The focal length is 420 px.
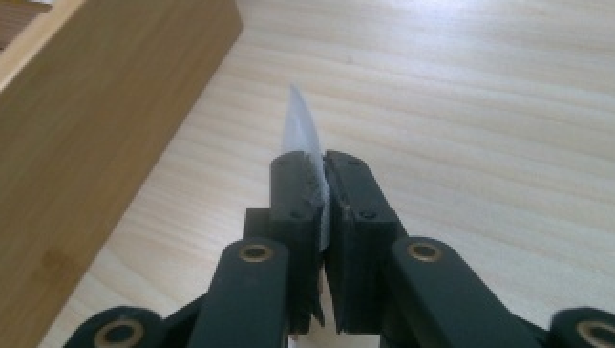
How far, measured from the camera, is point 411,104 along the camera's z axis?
181mm

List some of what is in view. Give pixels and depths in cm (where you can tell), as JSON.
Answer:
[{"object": "box wall", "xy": [46, 146], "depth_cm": 12.6}, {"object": "packet", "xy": [298, 129]}]

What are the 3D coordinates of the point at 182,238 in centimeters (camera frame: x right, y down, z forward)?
(-4.9, 2.5, 16.2)

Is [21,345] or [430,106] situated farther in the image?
[430,106]

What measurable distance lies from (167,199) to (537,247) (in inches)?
5.46

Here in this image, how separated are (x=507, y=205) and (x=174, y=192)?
0.128m

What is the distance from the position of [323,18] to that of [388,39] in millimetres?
37

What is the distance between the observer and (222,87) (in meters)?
0.198

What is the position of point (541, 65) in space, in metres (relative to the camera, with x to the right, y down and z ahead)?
(0.099, -0.046, 0.182)

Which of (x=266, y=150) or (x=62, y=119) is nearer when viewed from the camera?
(x=62, y=119)

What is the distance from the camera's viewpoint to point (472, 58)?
0.189 m

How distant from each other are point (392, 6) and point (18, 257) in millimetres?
196

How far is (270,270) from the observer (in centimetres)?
6.5

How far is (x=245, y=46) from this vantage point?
0.211 meters

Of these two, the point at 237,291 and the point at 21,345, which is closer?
the point at 237,291

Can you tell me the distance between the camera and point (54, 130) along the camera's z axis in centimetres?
12.7

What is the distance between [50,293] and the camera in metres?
0.144

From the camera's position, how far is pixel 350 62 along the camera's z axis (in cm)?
19.7
